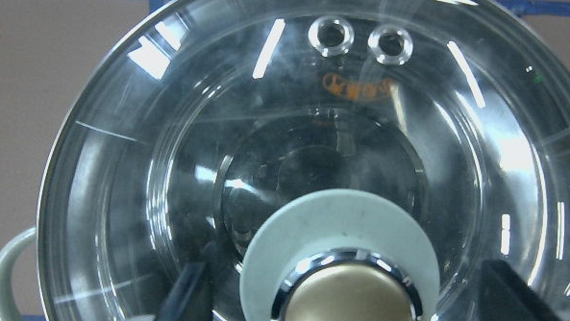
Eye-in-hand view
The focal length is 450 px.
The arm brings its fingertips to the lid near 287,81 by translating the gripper 2.3 cm to the left, 6.7 cm up and 4.7 cm forward.
